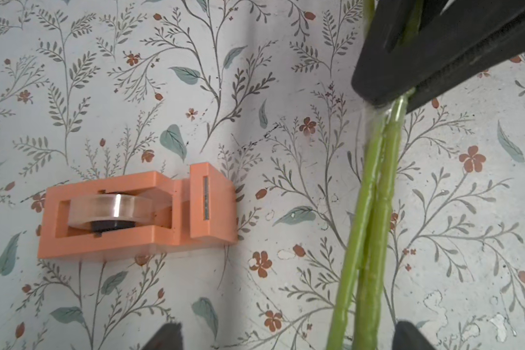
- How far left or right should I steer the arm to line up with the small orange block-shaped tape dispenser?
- Should be 61mm left.
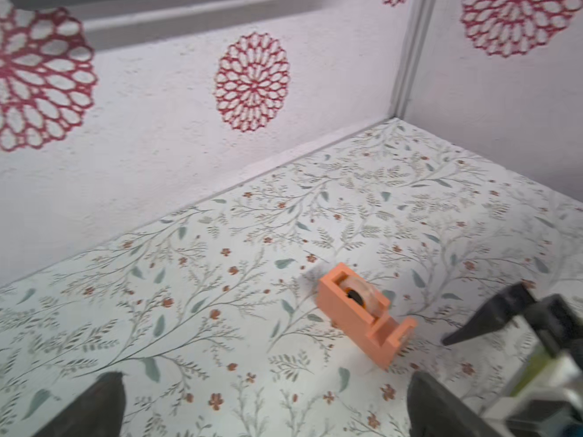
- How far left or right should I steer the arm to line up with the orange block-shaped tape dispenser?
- Should be 102mm right.
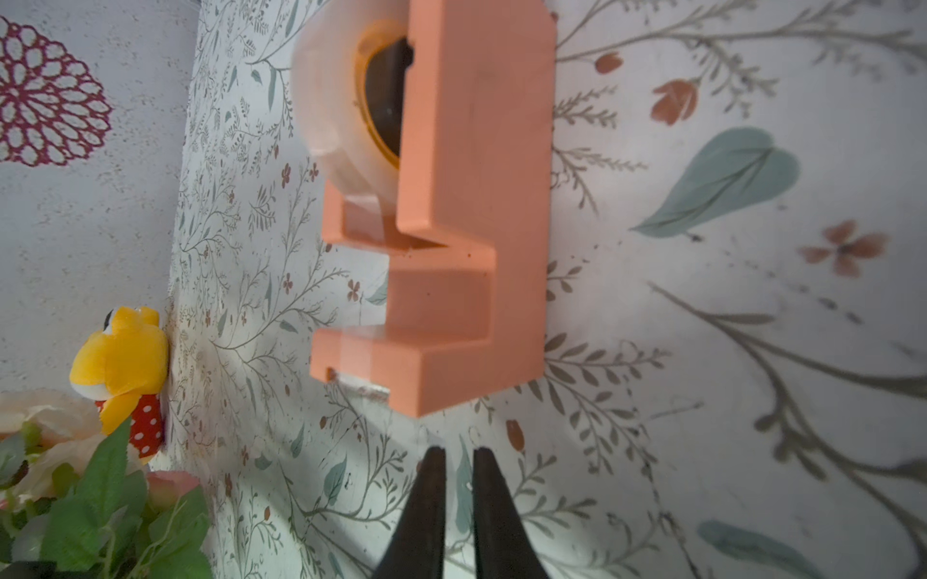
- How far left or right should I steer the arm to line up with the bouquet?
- Should be 200mm left.
